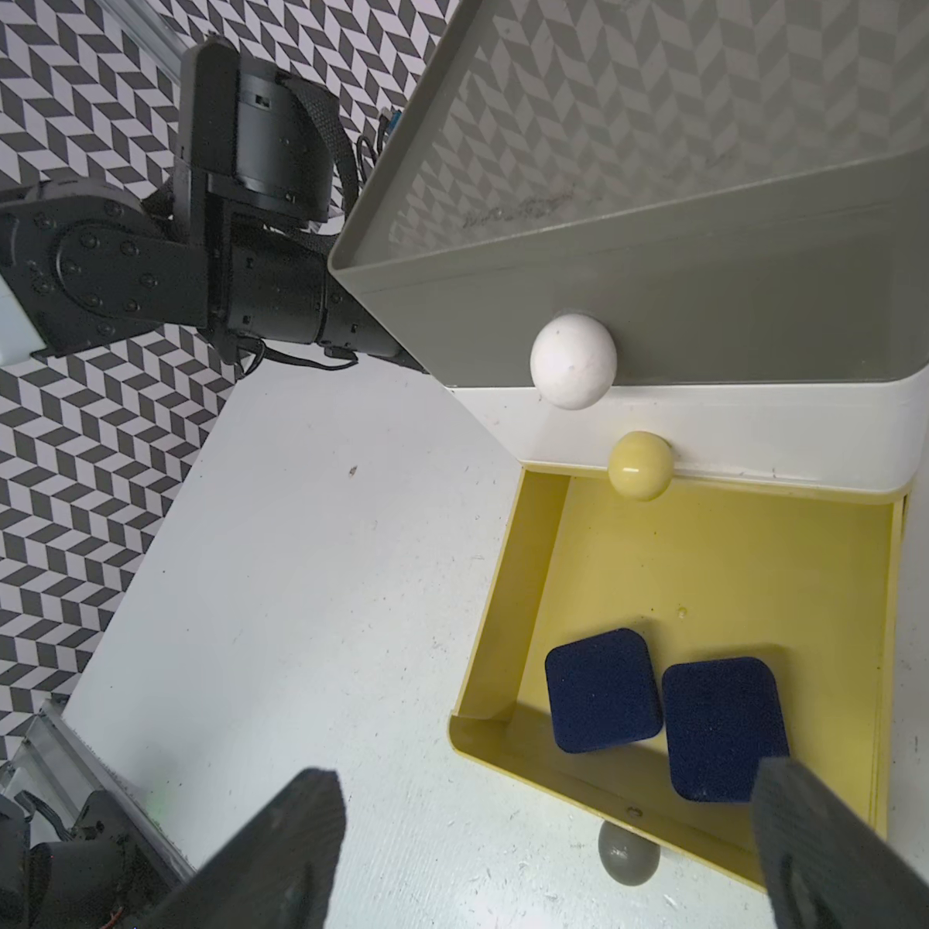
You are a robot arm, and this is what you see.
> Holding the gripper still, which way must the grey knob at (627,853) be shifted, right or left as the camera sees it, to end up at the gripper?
left
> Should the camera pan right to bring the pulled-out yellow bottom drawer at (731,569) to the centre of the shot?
yes
